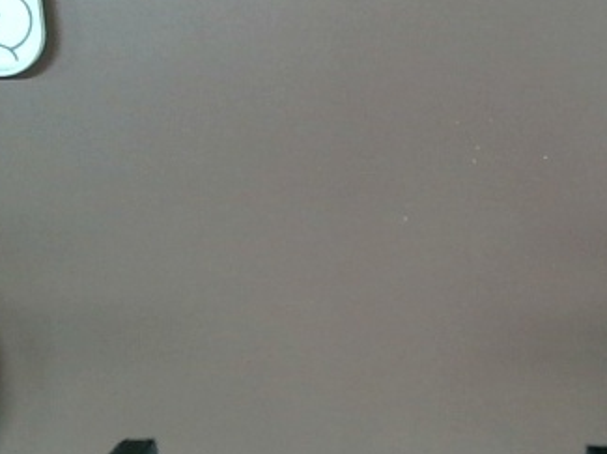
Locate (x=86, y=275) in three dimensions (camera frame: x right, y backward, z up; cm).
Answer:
(-17.1, -61.8, -3.8)

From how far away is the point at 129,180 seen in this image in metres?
0.59

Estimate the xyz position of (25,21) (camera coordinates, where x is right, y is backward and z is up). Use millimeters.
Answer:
(-204, -571, 154)

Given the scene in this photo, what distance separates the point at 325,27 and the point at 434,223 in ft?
0.56

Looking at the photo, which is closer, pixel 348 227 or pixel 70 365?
pixel 348 227

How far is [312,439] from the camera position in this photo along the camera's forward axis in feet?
2.03

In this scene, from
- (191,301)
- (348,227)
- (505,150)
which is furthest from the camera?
(191,301)

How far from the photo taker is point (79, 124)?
588 mm

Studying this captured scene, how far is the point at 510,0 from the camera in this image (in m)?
0.51

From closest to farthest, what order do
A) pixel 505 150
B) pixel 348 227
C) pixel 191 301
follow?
pixel 505 150 → pixel 348 227 → pixel 191 301

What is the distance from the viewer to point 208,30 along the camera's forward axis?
55.3cm

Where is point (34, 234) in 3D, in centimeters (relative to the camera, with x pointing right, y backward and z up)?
(-21.0, -61.7, -0.5)

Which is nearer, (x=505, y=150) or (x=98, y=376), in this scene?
(x=505, y=150)

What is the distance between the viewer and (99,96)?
0.58 metres

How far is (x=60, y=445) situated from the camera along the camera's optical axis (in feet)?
2.17

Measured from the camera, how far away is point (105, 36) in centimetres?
56.8

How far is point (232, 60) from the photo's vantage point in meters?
0.56

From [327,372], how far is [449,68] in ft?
0.87

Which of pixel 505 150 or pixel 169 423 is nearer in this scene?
pixel 505 150

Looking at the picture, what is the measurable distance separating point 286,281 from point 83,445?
23.3 cm

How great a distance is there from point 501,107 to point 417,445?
0.29 m

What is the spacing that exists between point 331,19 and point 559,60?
0.17m

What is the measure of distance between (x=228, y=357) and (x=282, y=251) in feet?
0.34
